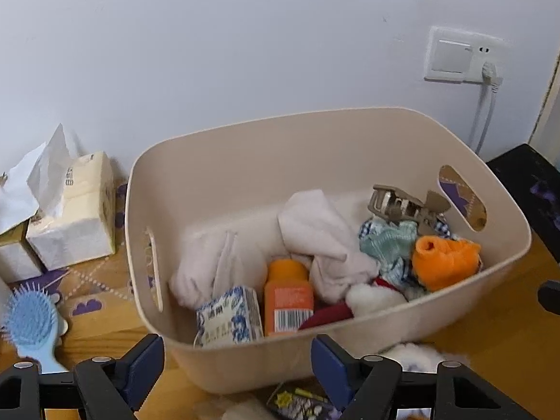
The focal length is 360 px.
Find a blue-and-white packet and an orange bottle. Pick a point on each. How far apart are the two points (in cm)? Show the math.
Blue-and-white packet: pixel (230, 318), depth ≈ 25.3 cm
Orange bottle: pixel (288, 296), depth ≈ 26.2 cm
Gap across the image ≈ 4.5 cm
Depth gap = 26.2 - 25.3 = 0.9 cm
Distance = √(gap across the image² + depth gap²) = √(4.5² + 0.9²) = 4.6 cm
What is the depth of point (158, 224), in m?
0.32
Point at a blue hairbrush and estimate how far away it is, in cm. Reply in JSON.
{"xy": [31, 321], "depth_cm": 29.5}
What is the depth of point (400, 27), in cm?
35.3
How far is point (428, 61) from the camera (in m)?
0.40
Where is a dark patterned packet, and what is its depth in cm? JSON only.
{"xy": [302, 410], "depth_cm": 23.0}
